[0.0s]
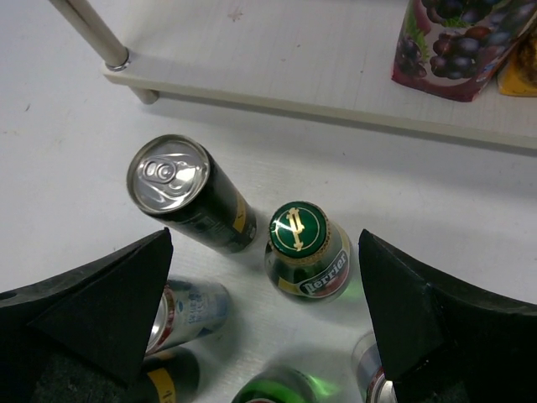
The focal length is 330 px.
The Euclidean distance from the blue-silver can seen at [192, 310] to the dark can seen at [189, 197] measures eight centimetres.
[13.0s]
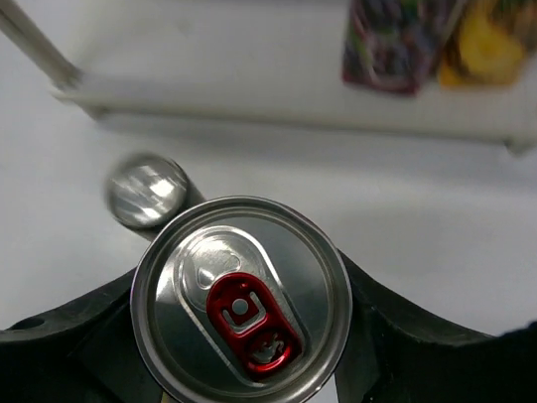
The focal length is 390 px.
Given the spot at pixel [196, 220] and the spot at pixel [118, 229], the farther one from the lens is the spot at pixel [118, 229].
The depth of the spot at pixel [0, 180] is forty-two centimetres.
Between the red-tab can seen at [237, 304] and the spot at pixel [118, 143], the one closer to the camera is the red-tab can seen at [237, 304].
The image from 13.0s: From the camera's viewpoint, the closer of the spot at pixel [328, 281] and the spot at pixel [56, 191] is the spot at pixel [328, 281].
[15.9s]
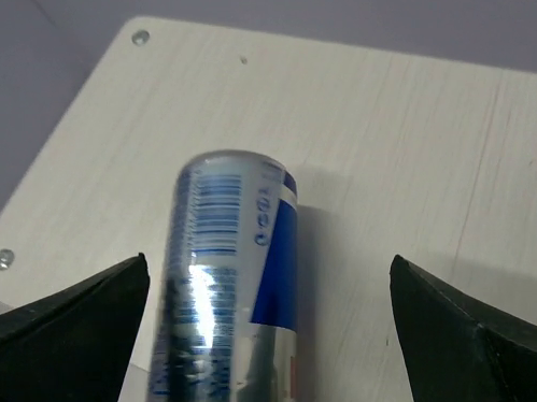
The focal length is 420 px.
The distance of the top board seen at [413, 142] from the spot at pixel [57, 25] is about sixty-six centimetres.
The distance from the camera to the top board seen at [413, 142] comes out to twenty-one centimetres.
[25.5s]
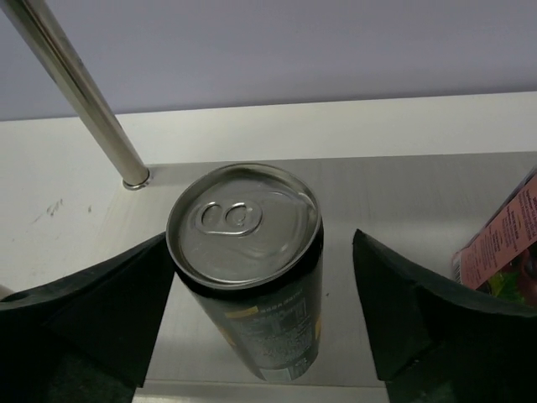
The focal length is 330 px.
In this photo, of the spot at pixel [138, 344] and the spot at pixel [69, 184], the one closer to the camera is the spot at pixel [138, 344].
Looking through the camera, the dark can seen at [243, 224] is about eleven centimetres away.
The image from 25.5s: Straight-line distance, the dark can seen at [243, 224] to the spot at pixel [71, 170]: forty-two centimetres.
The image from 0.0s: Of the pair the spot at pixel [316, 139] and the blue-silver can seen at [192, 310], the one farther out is the spot at pixel [316, 139].
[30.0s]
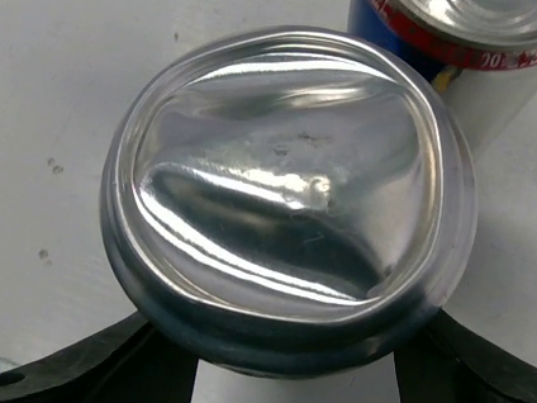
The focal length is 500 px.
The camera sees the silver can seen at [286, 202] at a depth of eight centimetres.
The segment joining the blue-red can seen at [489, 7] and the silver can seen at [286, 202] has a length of five centimetres.
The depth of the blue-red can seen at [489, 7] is nine centimetres.
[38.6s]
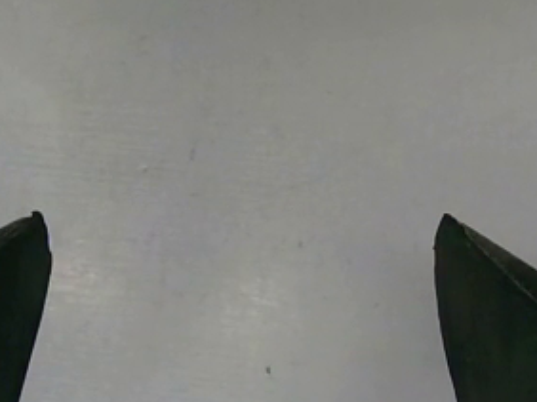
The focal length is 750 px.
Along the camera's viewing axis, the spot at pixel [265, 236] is thirty-six centimetres out.
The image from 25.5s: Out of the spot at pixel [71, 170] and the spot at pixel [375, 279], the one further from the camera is the spot at pixel [71, 170].
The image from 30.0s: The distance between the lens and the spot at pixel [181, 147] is nine centimetres.
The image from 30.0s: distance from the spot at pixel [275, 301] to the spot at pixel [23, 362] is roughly eighteen centimetres
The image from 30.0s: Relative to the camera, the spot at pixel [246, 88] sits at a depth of nine centimetres.
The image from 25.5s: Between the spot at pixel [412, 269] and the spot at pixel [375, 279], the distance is two centimetres.
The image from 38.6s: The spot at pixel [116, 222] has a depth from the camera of thirty-eight centimetres.
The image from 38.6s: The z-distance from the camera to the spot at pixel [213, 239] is thirty-seven centimetres.
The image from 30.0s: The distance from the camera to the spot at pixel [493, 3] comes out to nine centimetres.
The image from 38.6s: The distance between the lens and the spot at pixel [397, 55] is thirty-eight centimetres.
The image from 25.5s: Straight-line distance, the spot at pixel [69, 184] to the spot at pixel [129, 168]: eighteen centimetres.
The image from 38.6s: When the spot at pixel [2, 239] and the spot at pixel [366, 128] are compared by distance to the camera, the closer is the spot at pixel [2, 239].
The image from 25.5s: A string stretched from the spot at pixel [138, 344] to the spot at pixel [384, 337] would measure eight centimetres.
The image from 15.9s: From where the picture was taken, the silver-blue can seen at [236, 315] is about thirteen centimetres away.
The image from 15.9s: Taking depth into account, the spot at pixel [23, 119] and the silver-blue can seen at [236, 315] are sixty-eight centimetres apart.
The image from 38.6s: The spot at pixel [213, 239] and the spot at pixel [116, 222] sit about five centimetres from each other.
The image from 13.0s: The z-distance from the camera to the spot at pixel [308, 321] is nine centimetres.
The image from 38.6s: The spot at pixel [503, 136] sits thirty-six centimetres from the camera.
